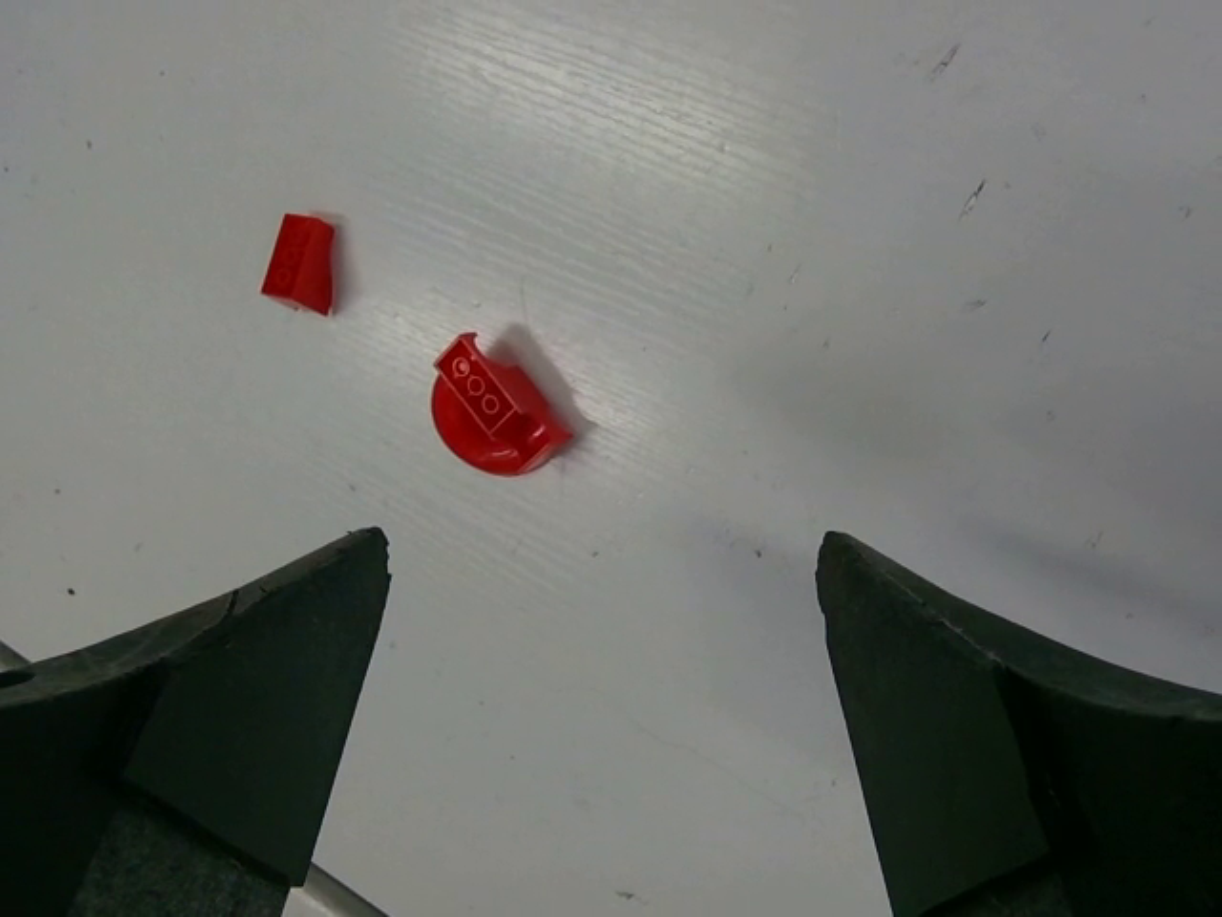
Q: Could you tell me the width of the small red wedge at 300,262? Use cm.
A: 2.0 cm.
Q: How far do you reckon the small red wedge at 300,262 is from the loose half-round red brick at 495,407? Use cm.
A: 9.3 cm.
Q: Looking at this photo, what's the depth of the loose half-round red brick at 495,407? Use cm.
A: 24.9 cm.
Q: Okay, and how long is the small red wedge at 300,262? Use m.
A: 0.033 m.
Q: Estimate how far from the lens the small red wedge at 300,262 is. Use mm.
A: 267 mm.
